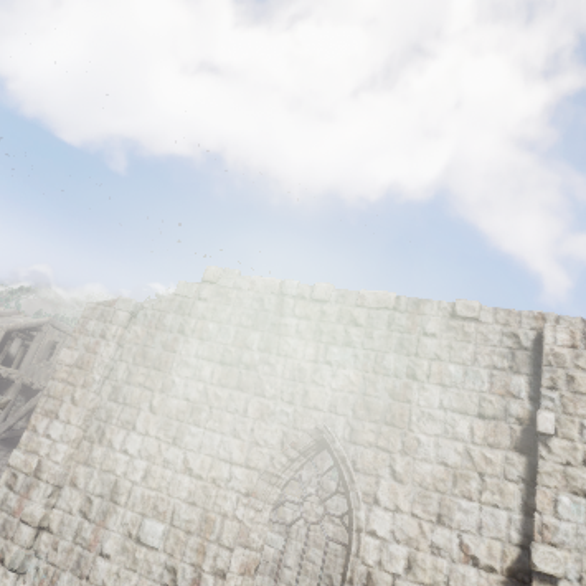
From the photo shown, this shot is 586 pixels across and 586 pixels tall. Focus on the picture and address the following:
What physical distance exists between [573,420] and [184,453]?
266 inches

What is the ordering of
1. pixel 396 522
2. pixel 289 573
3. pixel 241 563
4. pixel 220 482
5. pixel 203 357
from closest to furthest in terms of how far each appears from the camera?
pixel 396 522 < pixel 241 563 < pixel 220 482 < pixel 203 357 < pixel 289 573

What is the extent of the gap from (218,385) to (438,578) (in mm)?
4952

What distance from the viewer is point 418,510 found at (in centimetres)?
872

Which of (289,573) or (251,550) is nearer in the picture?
(251,550)

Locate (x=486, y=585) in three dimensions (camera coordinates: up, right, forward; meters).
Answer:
(-4.05, 2.72, 8.05)

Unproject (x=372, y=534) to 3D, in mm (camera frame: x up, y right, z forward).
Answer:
(-3699, 1236, 8824)

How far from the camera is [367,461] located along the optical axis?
9.29m

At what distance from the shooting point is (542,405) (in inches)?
335

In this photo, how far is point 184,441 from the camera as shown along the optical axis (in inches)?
417

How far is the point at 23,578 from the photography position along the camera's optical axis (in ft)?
34.3

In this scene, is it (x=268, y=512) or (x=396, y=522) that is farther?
(x=268, y=512)

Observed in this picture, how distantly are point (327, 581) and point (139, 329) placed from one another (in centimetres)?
1090

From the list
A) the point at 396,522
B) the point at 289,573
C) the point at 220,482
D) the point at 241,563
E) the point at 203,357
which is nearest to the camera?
the point at 396,522

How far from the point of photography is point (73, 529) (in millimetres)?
10545

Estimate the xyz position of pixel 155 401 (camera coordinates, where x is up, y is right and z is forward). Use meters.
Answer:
(-2.16, -2.78, 11.14)

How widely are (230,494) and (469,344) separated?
16.4ft

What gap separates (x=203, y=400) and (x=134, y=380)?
1759 millimetres

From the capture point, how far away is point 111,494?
10596 millimetres

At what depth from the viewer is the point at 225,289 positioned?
11.8 m

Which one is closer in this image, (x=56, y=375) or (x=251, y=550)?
(x=251, y=550)

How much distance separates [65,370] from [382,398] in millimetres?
6873

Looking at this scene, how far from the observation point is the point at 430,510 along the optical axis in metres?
8.67
